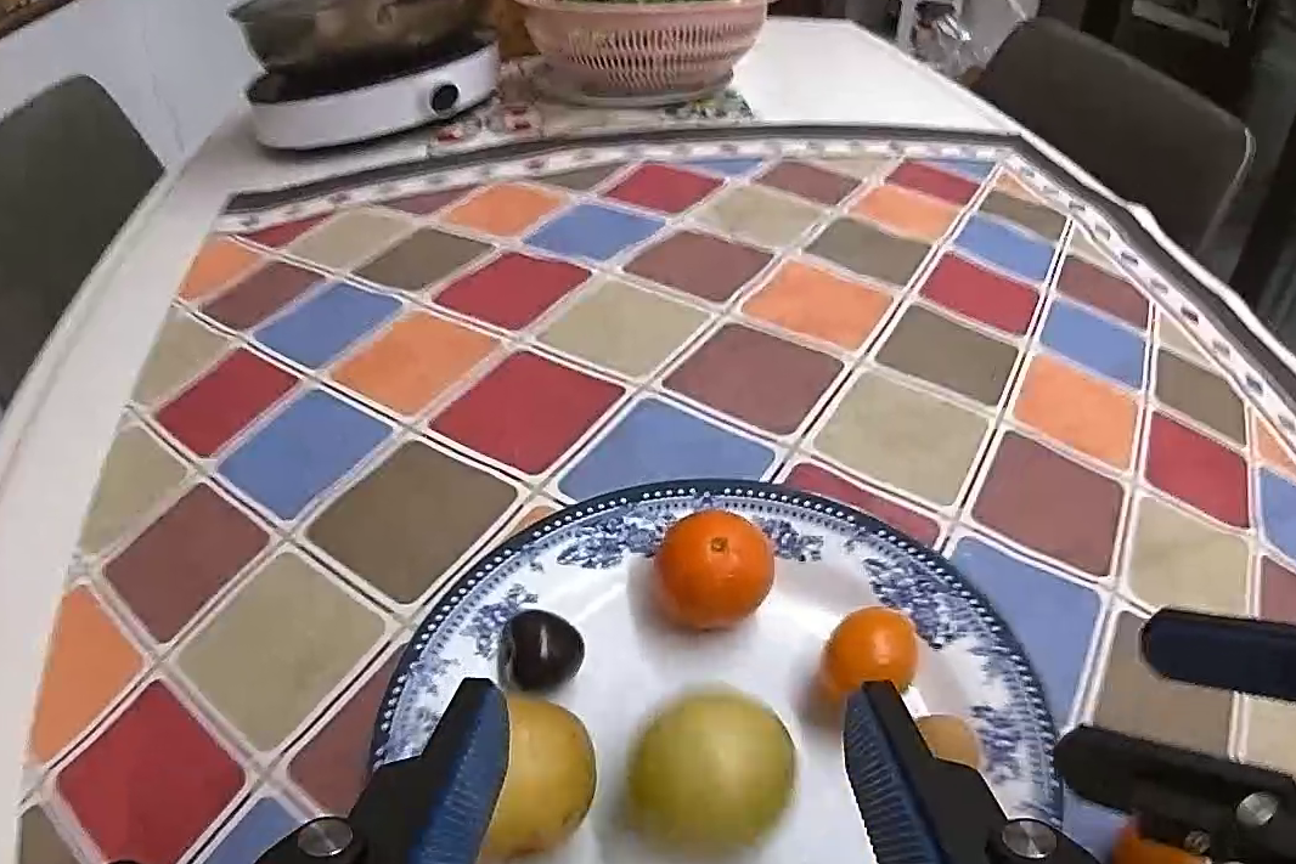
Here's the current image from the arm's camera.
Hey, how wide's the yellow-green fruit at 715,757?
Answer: 1.7 in
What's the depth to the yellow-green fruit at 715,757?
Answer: 7.2 in
